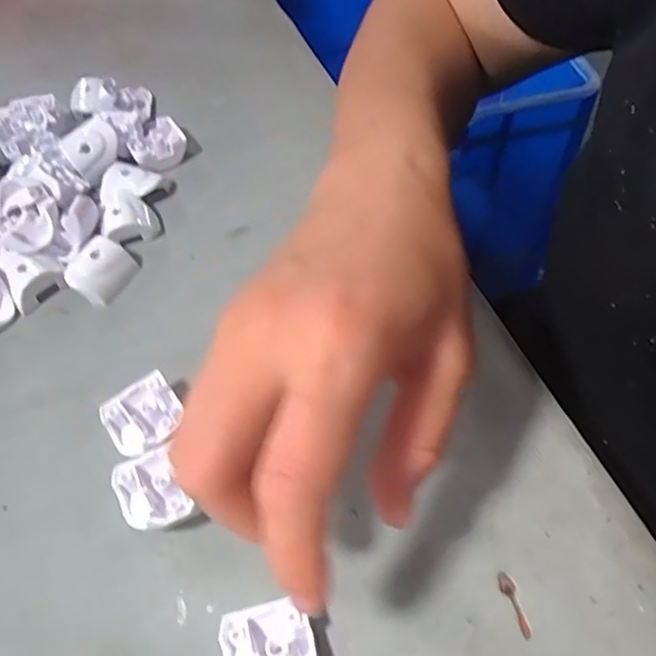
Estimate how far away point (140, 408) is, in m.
0.248
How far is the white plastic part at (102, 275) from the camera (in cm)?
31.1
